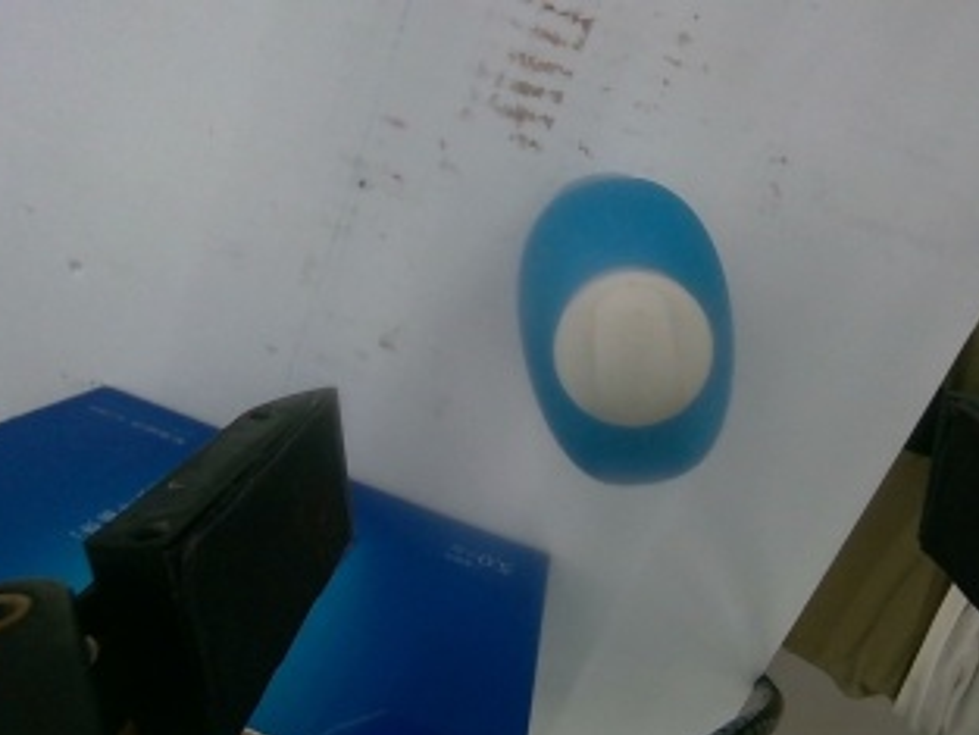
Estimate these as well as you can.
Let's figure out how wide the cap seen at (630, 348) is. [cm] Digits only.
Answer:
3.1
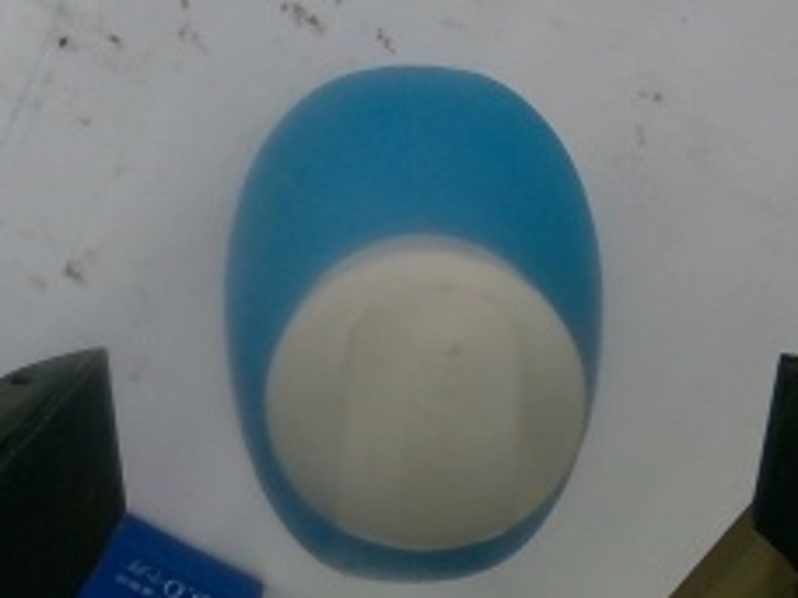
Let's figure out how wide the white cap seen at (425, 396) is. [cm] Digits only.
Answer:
3.1
